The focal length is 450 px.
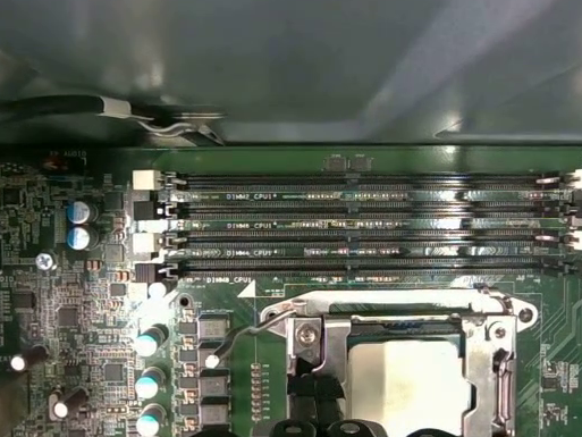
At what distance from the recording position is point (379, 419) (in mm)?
161

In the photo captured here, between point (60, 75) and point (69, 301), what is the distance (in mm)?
97

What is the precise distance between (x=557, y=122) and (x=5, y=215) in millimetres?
191

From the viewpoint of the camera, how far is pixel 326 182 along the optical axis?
0.165 meters

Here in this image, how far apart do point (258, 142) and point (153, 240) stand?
0.171ft

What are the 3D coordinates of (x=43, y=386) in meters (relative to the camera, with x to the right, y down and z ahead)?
(-0.093, 0.063, 0.165)

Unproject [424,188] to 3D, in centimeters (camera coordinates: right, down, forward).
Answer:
(4.9, -1.1, 16.6)

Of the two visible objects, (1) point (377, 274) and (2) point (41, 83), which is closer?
(2) point (41, 83)

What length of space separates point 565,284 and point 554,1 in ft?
0.459

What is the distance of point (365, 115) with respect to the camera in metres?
0.130

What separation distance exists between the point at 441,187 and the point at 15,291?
0.533 ft

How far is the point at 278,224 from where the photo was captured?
16.5 cm

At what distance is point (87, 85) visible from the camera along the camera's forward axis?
0.106 metres

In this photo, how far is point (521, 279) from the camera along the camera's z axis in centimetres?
16.9

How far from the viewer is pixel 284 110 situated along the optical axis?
129 millimetres

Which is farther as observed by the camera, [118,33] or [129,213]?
[129,213]

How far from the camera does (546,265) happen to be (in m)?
0.165

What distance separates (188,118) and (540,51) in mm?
98

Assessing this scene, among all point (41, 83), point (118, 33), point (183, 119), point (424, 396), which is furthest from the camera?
point (424, 396)

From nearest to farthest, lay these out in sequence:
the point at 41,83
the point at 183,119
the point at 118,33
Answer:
the point at 118,33 < the point at 41,83 < the point at 183,119

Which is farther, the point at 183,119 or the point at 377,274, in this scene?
the point at 377,274

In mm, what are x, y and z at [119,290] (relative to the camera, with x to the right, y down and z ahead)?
(-63, 26, 164)

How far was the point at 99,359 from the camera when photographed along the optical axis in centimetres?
16.5
